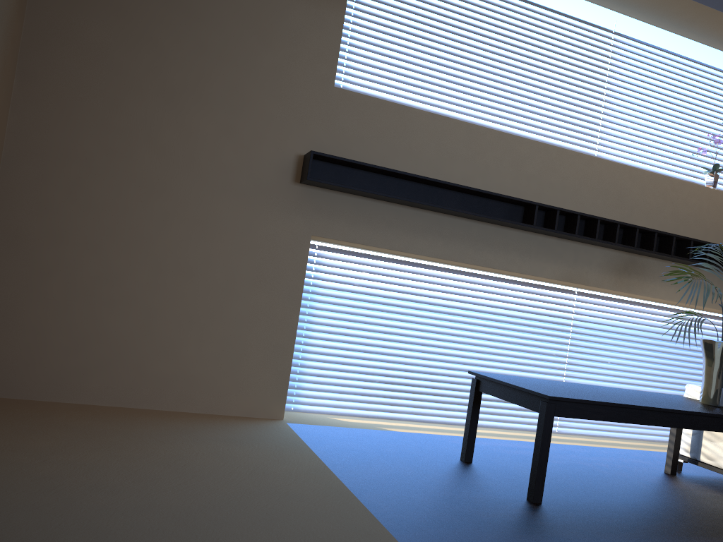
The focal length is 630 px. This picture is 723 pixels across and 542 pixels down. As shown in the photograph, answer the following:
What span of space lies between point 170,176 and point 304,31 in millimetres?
1471

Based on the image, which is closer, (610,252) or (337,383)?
(337,383)

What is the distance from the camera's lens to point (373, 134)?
484 centimetres

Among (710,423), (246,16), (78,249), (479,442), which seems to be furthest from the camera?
(479,442)

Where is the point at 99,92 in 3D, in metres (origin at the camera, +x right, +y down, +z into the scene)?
(-1.75, -1.30, 4.18)

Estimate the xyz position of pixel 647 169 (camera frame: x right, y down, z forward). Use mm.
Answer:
(2834, -1173, 6196)

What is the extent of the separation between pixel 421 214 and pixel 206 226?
1678mm

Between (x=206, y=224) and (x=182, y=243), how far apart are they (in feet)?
0.70

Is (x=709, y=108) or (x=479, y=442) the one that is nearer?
(x=479, y=442)

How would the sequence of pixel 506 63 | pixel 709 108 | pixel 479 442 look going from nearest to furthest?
pixel 479 442 → pixel 506 63 → pixel 709 108

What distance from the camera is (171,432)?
3817 mm

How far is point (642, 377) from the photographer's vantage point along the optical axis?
625 cm

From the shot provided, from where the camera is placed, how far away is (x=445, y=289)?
5493mm

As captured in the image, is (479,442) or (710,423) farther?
(479,442)

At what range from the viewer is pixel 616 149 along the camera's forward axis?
19.8 feet

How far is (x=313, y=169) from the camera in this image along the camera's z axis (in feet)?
15.3

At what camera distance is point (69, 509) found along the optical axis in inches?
95.4

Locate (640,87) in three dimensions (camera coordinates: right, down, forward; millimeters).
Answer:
(2730, -1959, 6118)

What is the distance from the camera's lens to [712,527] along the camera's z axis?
138 inches

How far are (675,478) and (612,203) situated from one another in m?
2.38

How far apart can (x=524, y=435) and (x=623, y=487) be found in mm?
1408

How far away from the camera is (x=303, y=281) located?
15.4ft

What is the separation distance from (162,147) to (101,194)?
1.71ft
